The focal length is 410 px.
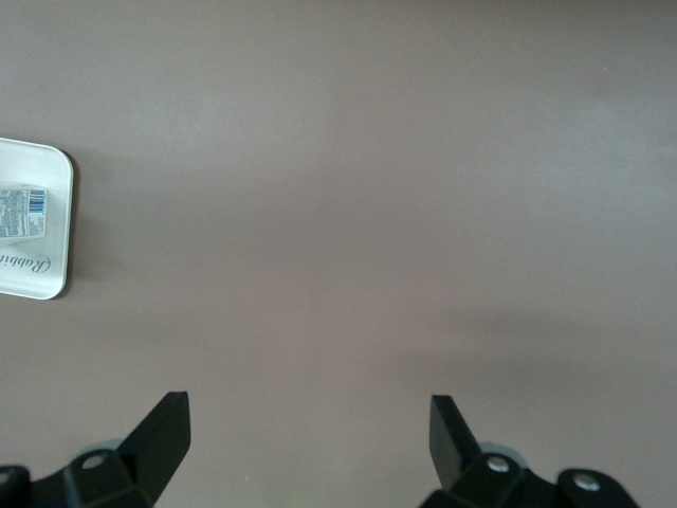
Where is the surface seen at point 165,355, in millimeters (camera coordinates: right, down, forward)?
(-264, 150, 613)

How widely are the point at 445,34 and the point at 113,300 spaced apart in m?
0.598

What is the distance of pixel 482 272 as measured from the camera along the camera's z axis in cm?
58.1

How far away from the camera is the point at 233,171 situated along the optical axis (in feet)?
1.870

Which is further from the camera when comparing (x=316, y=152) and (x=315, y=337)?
(x=315, y=337)

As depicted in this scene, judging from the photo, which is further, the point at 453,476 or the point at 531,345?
the point at 531,345

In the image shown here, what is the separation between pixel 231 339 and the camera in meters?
0.607

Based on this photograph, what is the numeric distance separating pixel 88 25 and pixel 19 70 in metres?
0.115

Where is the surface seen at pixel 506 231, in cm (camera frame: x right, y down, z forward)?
(23.1, -3.4, 57.2)

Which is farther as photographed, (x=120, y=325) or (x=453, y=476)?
(x=120, y=325)

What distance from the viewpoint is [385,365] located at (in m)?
0.606

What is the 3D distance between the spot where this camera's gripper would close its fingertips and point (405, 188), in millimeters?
443

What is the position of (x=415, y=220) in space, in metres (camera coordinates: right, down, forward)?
(0.103, -0.049, 0.573)

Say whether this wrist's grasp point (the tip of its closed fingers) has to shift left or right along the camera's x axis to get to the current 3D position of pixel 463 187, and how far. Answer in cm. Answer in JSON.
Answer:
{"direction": "right", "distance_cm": 18.0}

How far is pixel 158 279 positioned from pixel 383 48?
45.2 centimetres

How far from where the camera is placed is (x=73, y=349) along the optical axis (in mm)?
616

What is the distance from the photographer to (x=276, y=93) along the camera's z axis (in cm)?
55.3

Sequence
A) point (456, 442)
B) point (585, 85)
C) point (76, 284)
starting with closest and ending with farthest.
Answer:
point (456, 442)
point (585, 85)
point (76, 284)

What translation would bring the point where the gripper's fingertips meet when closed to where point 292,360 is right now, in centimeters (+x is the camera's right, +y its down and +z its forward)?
(-6.2, 9.6, 44.5)

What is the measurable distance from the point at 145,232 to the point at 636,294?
71.0 centimetres

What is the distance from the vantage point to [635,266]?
1.884 feet

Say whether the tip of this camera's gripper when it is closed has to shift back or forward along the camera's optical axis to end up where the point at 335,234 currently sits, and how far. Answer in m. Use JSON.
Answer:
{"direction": "forward", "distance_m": 0.415}

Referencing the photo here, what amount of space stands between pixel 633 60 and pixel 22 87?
825 mm

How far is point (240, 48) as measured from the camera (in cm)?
54.5

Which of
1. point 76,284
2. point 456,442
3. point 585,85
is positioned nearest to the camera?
point 456,442

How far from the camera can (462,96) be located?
1.795ft

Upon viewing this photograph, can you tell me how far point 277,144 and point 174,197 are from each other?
16.6cm
